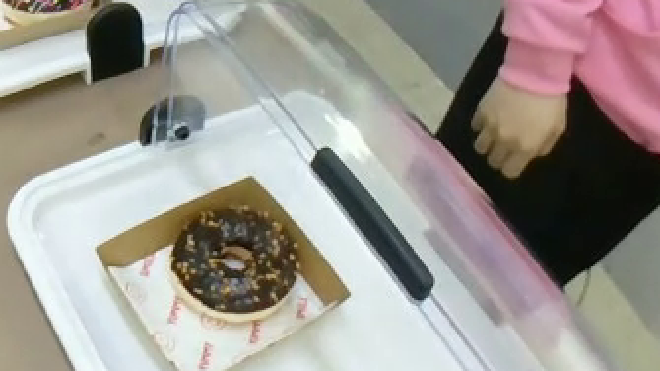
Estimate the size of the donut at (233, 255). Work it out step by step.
Physical size ≈ 9.1 cm
Edge pixels: (172, 264), (296, 264)
Size in pixels = 296 - 172 = 124 px
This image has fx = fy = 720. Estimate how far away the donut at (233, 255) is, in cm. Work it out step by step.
Depth = focal length * physical size / size in pixels = 720 * 9.1 / 124 = 52.8 cm
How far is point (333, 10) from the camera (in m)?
2.220
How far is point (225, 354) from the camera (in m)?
0.500
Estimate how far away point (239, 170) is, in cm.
59.6
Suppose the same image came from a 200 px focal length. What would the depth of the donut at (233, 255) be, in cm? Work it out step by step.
Depth = focal length * physical size / size in pixels = 200 * 9.1 / 124 = 14.7 cm
